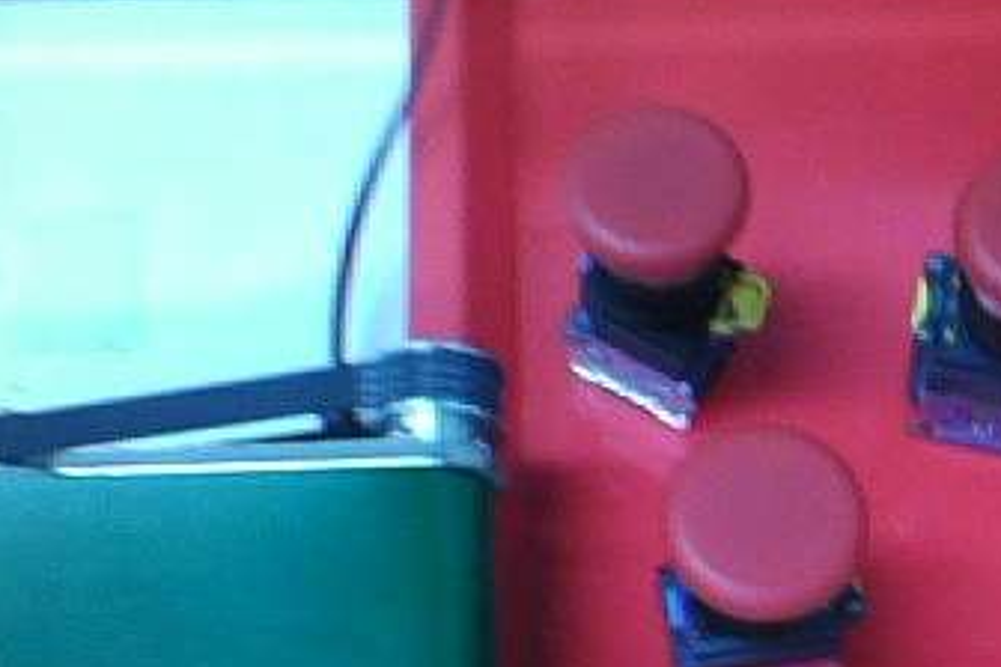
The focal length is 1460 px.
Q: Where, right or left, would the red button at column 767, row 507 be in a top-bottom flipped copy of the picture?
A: right
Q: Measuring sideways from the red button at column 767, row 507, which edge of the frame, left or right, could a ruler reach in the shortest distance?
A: right
